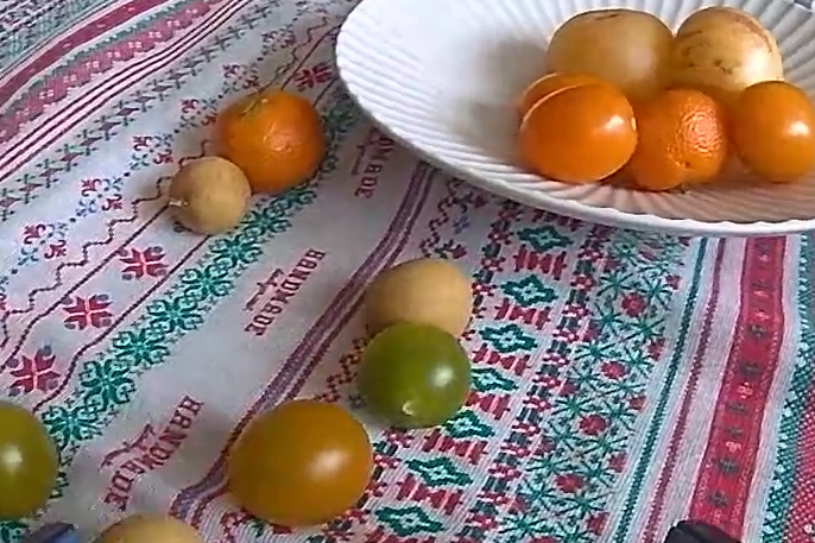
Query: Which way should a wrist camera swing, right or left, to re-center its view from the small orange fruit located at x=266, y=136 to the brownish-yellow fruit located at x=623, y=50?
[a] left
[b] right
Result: [b]
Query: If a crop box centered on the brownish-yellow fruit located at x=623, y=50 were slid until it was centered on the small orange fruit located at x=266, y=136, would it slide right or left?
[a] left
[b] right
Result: [a]
